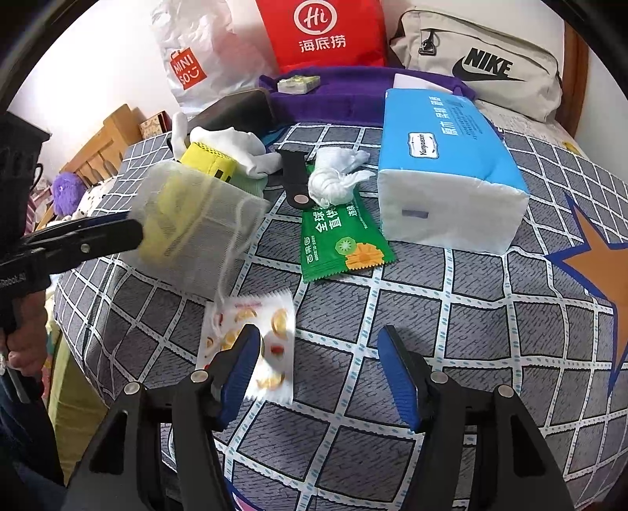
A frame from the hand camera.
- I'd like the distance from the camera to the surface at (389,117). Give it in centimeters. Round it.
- Looks like 14 cm.
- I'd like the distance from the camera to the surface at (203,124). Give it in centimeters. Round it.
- 20 cm.
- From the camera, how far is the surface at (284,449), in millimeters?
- Depth: 94 mm.
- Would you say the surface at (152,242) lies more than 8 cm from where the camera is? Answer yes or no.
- yes
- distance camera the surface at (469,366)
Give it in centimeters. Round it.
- I'd say 10 cm.
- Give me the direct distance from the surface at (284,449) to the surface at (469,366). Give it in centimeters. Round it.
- Roughly 10 cm in a straight line.
